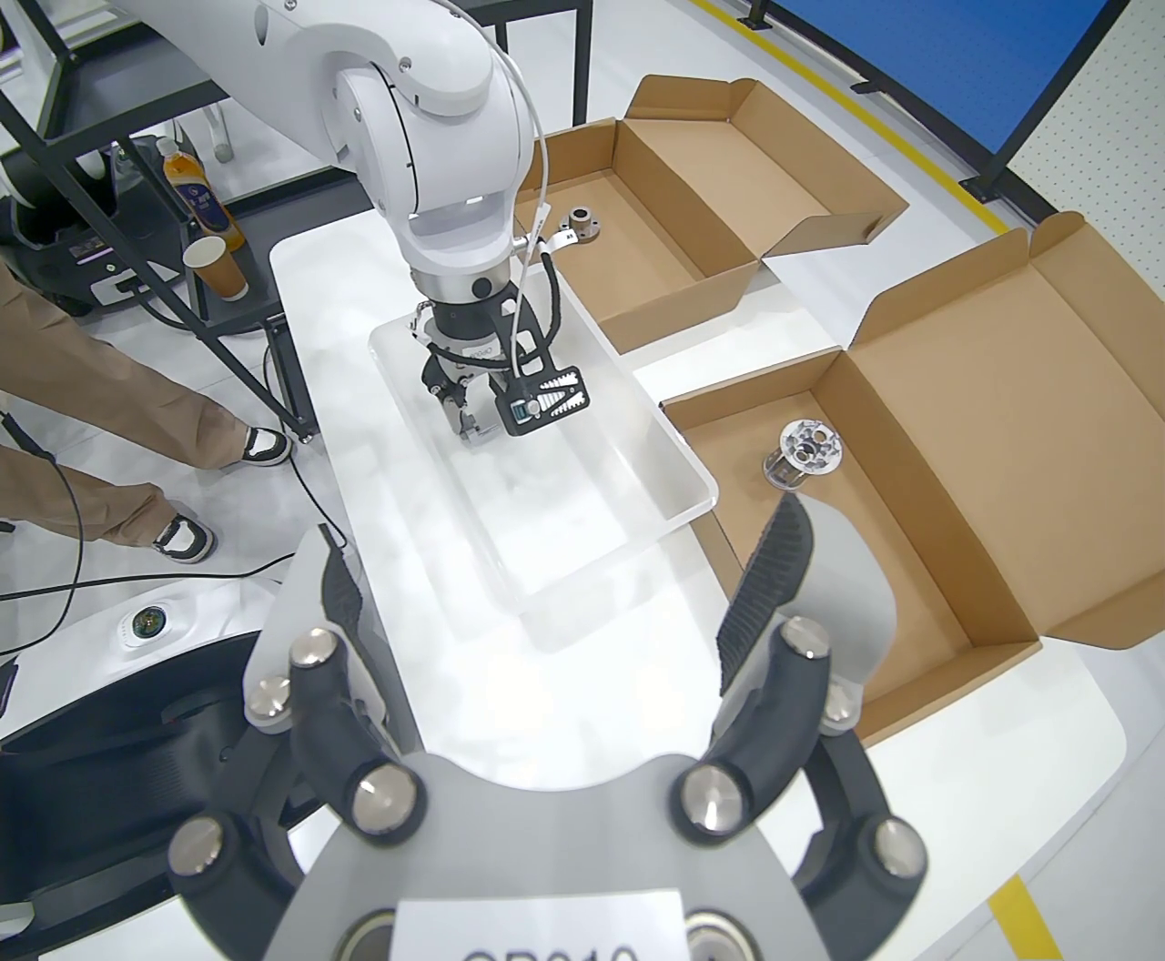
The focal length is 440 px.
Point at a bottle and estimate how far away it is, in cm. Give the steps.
Position in the image: (184, 171)
Endpoints: (158, 138), (239, 247)
Apparent span = √((239 - 158)² + (247 - 138)²) = 136 px
True span ≈ 22.6 cm
Distance = focal length × true span / apparent span = 440 × 22.6 / 136 = 73.1 cm
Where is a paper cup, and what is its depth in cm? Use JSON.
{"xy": [207, 255], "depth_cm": 73.9}
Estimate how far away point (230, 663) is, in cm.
67.3
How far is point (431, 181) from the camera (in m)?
0.238
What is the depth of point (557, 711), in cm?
36.9
